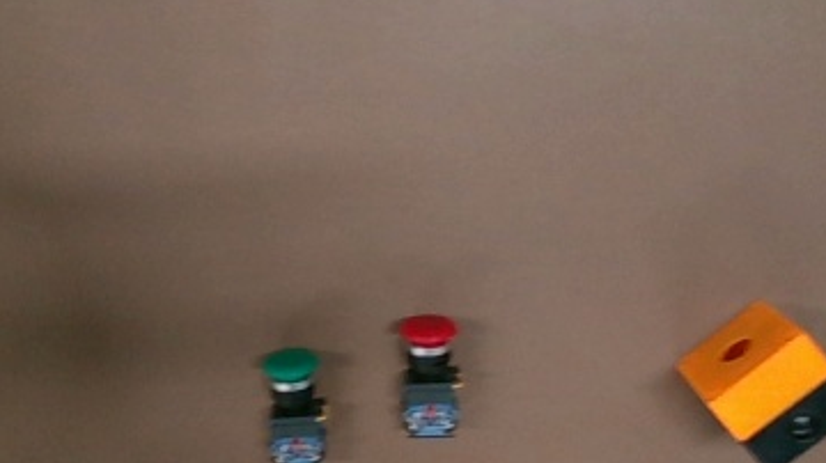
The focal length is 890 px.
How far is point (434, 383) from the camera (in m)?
0.588
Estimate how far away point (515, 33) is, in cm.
55.8
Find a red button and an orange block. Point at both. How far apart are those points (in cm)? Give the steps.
Red button: pixel (427, 331), depth ≈ 58.1 cm
Orange block: pixel (758, 365), depth ≈ 53.5 cm
Gap in the image plane ≈ 19.9 cm
Depth gap = 58.1 - 53.5 = 4.6 cm
Distance = sqrt(gap in the image plane^2 + depth gap^2) = sqrt(19.9^2 + 4.6^2) = 20.4 cm
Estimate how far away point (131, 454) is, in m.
0.634
